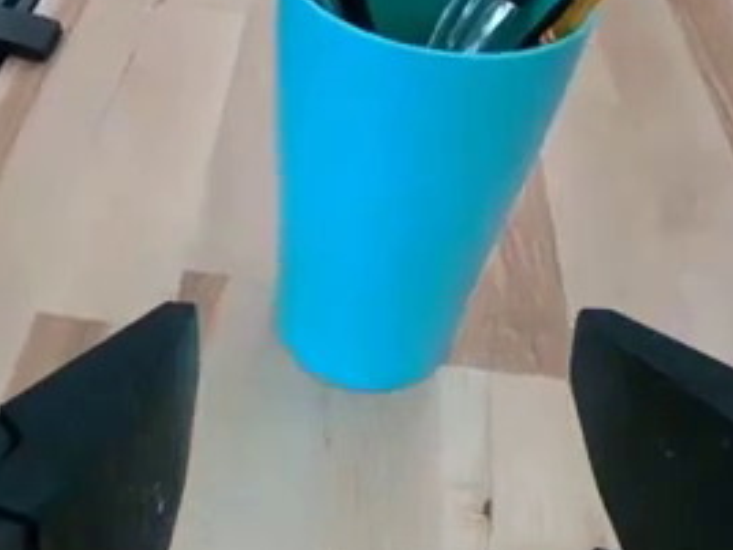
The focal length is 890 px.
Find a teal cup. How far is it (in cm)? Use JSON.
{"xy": [417, 121], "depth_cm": 20.0}
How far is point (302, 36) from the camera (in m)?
0.203
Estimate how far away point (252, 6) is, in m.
0.436
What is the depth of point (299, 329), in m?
0.275
